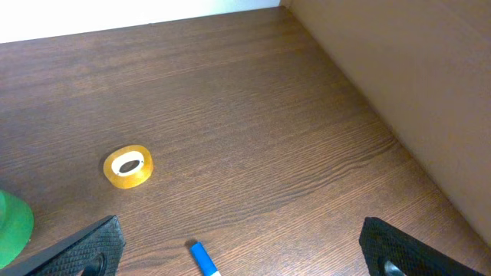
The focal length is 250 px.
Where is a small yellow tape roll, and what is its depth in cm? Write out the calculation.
Location: (126, 179)
Opposite edges: (106, 176), (151, 158)
Span in the image = √((151 − 106)² + (176 − 158)²) = 48 px
Real span ≈ 5.8 cm
Distance from the camera = focal length × real span / span in the image = 250 × 5.8 / 48 = 30.2 cm
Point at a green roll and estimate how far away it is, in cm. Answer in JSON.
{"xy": [16, 213], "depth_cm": 25.9}
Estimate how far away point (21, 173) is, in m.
0.306
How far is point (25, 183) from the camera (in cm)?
30.2
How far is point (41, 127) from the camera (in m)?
0.342
